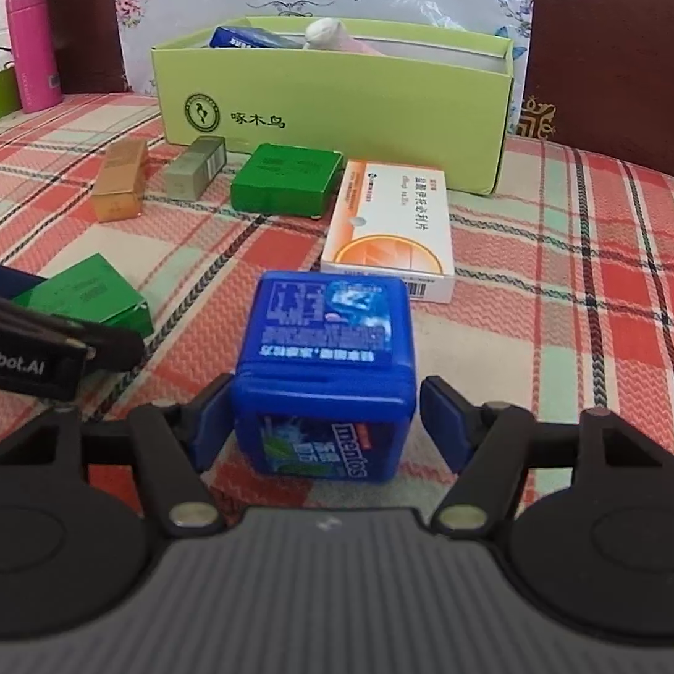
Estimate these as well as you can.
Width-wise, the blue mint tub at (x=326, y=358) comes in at 47 mm.
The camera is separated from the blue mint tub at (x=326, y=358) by 119 mm.
